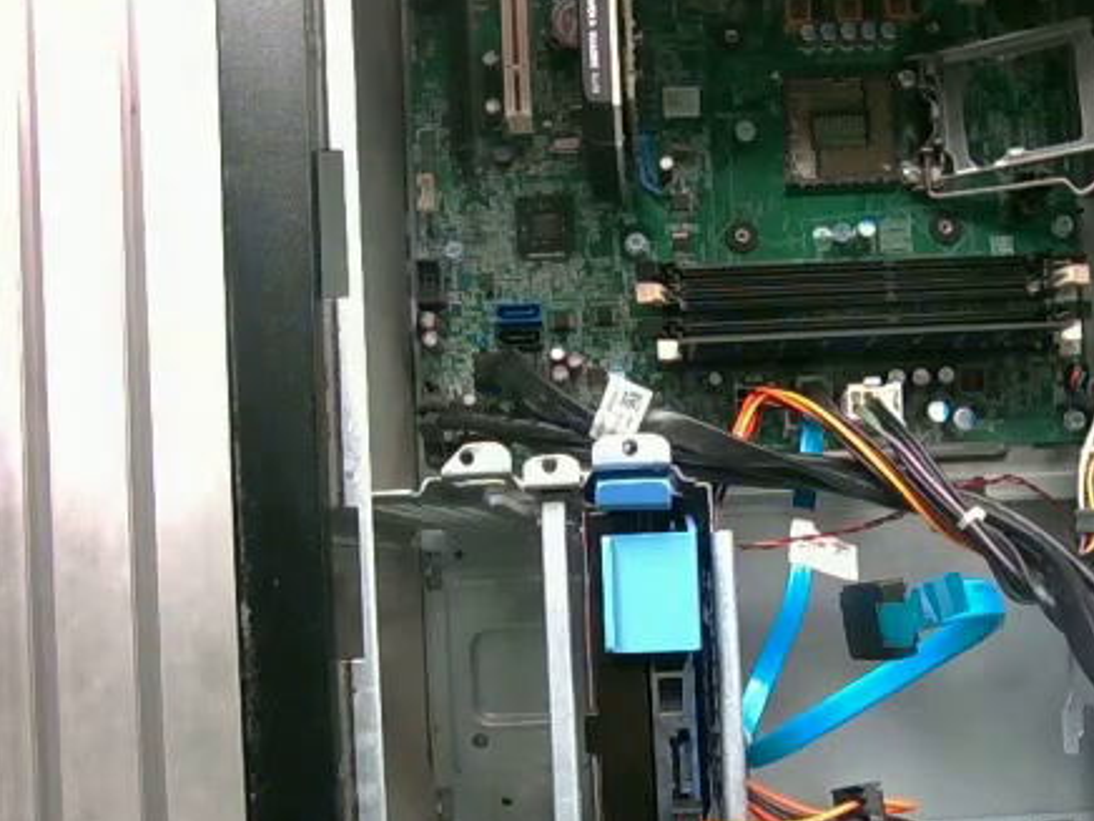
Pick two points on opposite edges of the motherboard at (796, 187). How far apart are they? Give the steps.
Real span ~ 23.9 cm
Edge pixels: (412, 187), (1072, 187)
Span in the image = 1072 - 412 = 660 px
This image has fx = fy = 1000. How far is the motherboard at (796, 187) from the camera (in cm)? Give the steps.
Depth = focal length * real span / span in the image = 1000 * 23.9 / 660 = 36.2 cm
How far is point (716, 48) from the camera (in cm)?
36.5
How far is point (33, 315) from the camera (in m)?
0.380
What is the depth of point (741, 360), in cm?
35.4
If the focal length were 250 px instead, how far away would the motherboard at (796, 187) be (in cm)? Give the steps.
Depth = focal length * real span / span in the image = 250 * 23.9 / 660 = 9.1 cm
